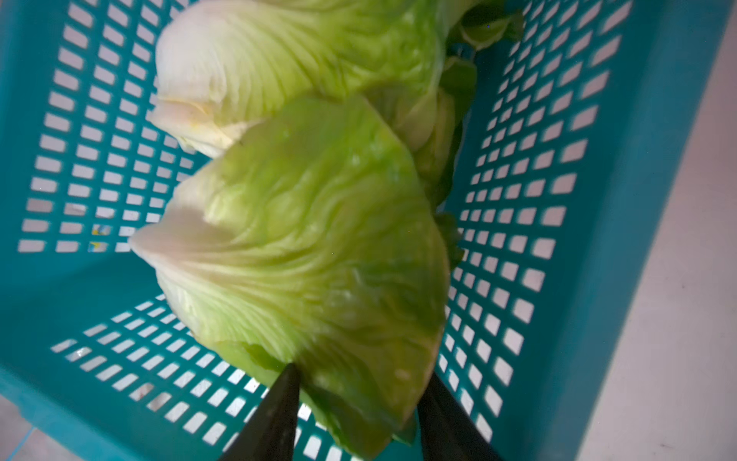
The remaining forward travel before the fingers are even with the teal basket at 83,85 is 9.7cm.
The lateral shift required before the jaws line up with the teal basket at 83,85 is 15.3cm to the left.
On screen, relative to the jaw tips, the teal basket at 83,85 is higher.
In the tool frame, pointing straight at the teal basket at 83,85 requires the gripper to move up.
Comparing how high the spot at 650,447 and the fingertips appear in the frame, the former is lower.
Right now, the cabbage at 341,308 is 3.2cm from the gripper tips.
